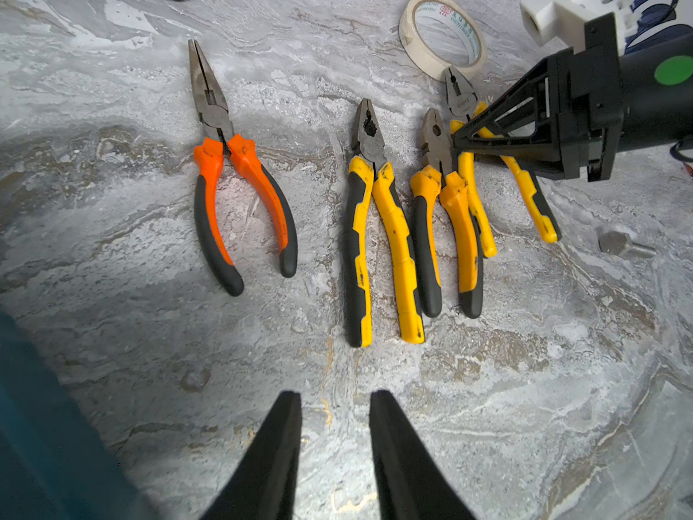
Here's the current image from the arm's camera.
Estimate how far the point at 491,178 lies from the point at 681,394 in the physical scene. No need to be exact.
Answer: 25 cm
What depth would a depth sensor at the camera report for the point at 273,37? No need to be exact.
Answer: 23 cm
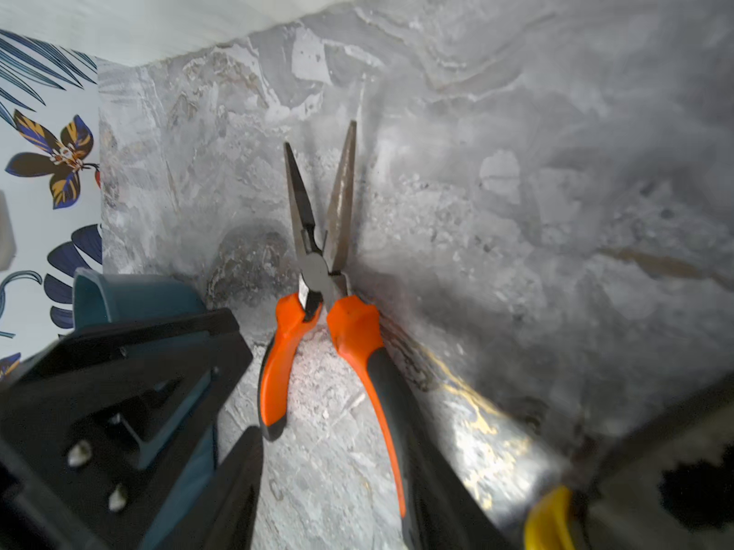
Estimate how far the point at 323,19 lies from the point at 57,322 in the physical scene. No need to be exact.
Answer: 62 cm
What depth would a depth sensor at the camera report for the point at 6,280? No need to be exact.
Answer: 41 cm
